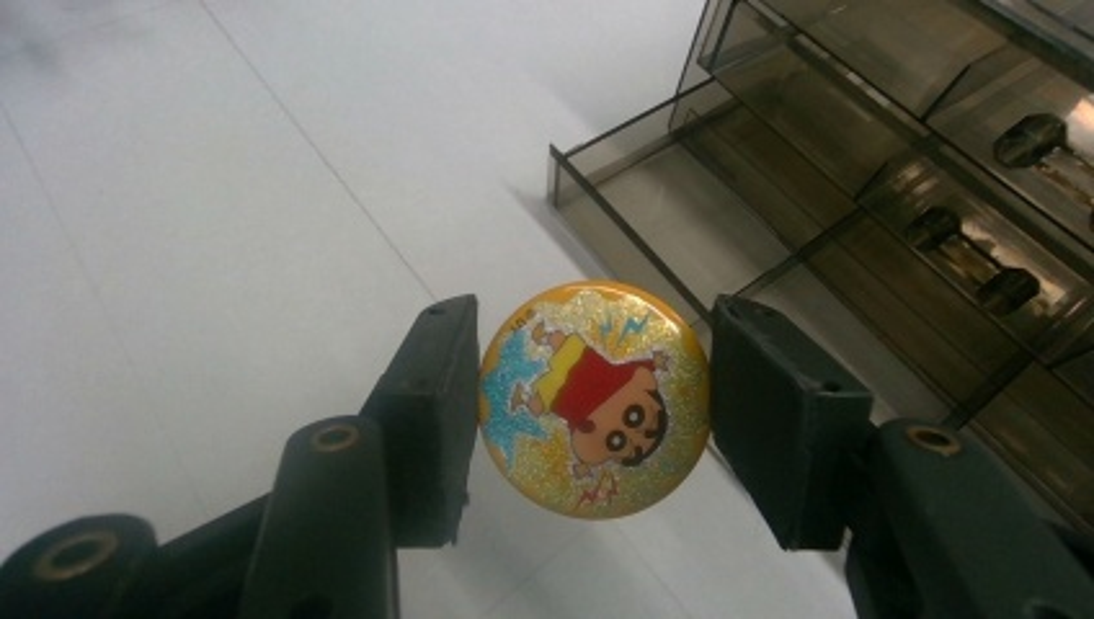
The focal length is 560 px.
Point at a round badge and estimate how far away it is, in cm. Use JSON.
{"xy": [594, 383], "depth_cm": 8.6}
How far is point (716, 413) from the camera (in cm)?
8.8
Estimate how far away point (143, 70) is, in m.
0.24
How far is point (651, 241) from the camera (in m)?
0.21
